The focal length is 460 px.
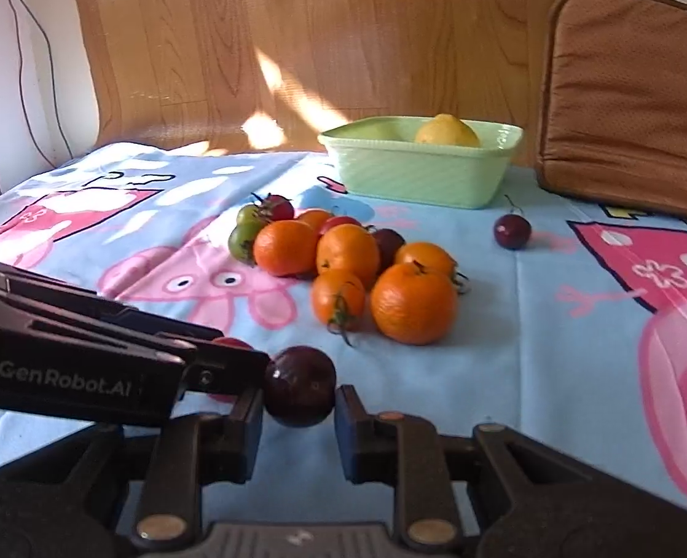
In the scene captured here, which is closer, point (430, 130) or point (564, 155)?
point (430, 130)

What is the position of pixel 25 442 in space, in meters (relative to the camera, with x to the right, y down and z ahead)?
(-0.147, 0.077, 0.166)

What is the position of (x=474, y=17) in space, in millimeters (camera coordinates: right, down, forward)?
(157, -298, 449)

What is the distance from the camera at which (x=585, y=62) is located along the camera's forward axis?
1.385 feet

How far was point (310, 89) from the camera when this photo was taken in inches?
22.06

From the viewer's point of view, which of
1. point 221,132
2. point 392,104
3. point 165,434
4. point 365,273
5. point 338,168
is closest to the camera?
point 165,434

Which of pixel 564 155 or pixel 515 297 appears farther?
pixel 564 155

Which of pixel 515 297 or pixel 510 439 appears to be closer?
pixel 510 439

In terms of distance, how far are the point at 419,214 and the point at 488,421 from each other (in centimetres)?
21.0

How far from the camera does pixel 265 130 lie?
605 millimetres

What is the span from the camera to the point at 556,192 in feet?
1.302

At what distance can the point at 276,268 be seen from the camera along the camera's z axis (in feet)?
0.866

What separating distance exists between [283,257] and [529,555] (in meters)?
0.225

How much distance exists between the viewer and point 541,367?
194 millimetres

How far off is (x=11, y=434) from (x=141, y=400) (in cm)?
14.5

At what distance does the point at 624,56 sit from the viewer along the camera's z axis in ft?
1.310

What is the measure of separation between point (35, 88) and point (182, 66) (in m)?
0.342

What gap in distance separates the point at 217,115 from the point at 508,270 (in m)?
0.506

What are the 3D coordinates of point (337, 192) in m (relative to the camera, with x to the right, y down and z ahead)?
(-0.005, -0.079, 0.411)

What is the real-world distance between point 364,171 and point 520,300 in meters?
0.191

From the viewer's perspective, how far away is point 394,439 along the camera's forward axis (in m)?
0.096

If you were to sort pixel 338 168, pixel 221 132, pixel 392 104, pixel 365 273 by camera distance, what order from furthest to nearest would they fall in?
pixel 221 132, pixel 392 104, pixel 338 168, pixel 365 273

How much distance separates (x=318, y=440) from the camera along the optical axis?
0.557 feet
